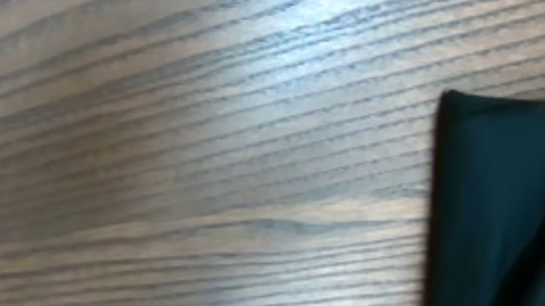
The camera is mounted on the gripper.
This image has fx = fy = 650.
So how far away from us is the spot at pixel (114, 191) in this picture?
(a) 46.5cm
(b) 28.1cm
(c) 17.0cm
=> (b) 28.1cm
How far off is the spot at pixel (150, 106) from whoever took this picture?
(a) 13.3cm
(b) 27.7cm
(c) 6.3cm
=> (b) 27.7cm
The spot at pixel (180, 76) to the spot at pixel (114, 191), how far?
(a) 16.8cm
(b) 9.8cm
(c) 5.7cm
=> (c) 5.7cm
